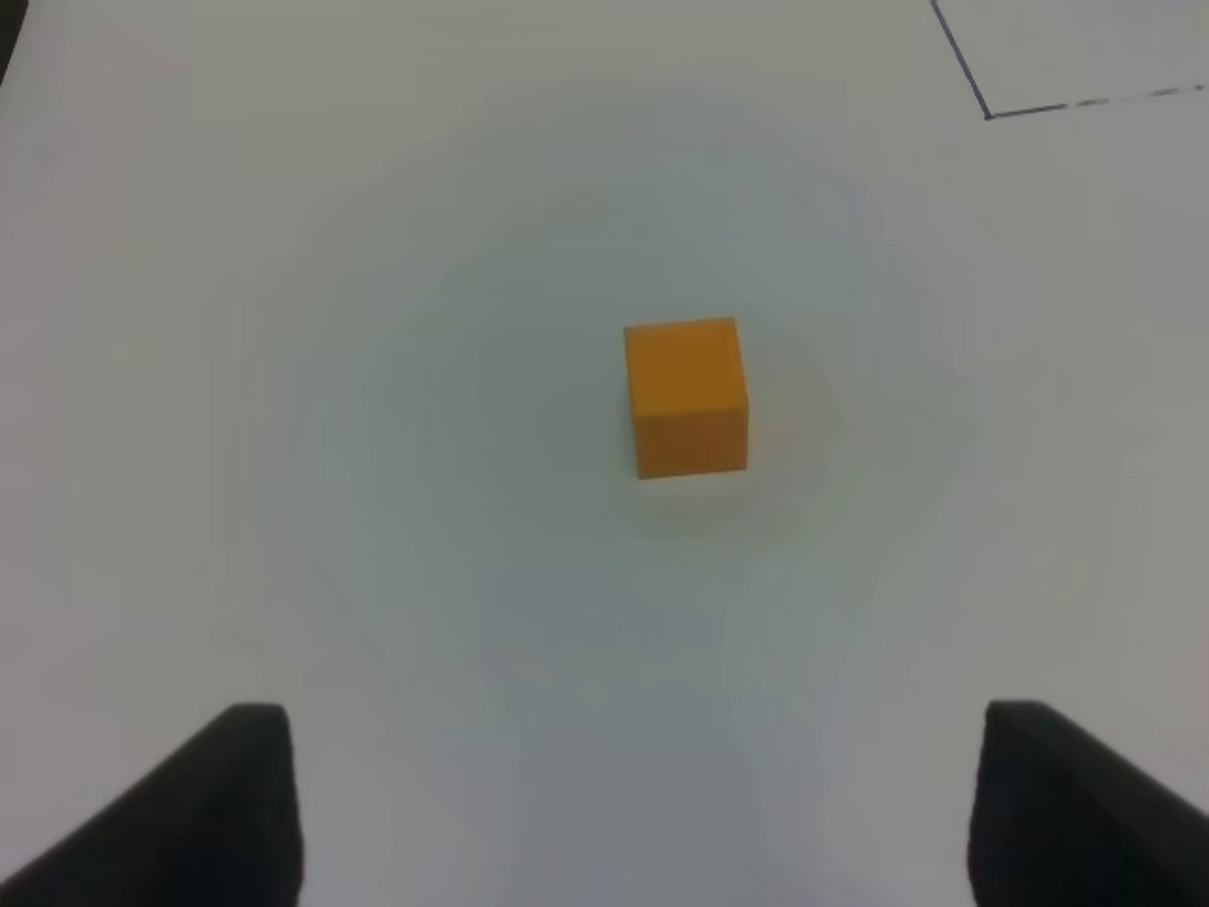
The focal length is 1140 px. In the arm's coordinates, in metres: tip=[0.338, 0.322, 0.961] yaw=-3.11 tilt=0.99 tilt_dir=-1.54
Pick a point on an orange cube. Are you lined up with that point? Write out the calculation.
Orange cube: pixel (684, 395)
Spot straight below the gripper: below the image
Error right in the image ~ 0.022 m
Error up in the image ~ 0.186 m
Image right, in the arm's axes = (cos(yaw), sin(yaw)) = (cos(-3.11), sin(-3.11)) = (-1.000, -0.032)
Image up, in the arm's axes = (-sin(yaw), cos(yaw)) = (0.032, -1.000)
Move = error right * image right + error up * image up = 0.022 * (-1.000, -0.032) + 0.186 * (0.032, -1.000) = (-0.016, -0.187) m
Goal = tip + move = (0.338, 0.322) + (-0.016, -0.187) = (0.322, 0.135) m
Length of the move = sqrt((-0.016)**2 + (-0.187)**2) = 0.188 m
Lined up (within 0.02 m)? 0.188 >= 0.02, so no
